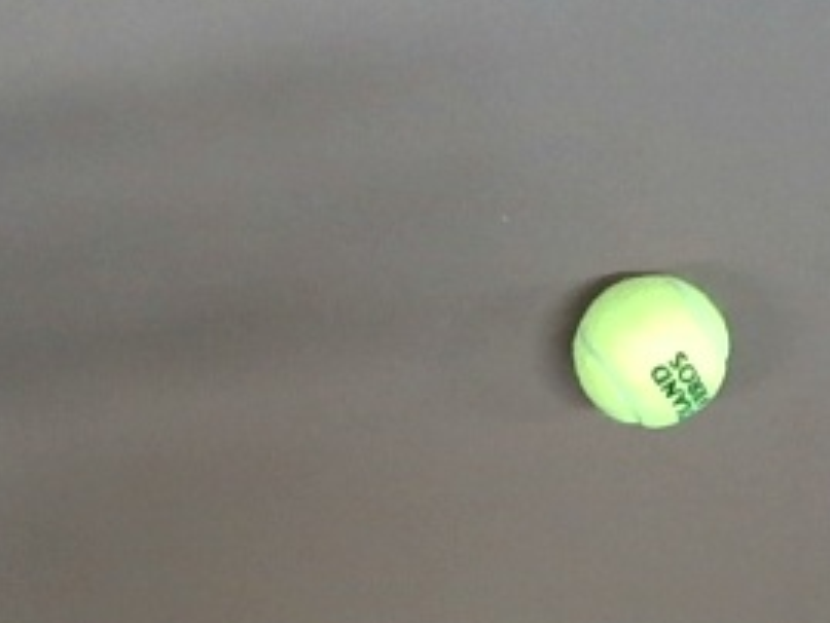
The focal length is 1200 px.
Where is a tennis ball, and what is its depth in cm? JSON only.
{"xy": [652, 350], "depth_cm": 51.6}
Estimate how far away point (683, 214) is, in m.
0.555
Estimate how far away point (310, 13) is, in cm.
53.1
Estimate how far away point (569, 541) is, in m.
0.609
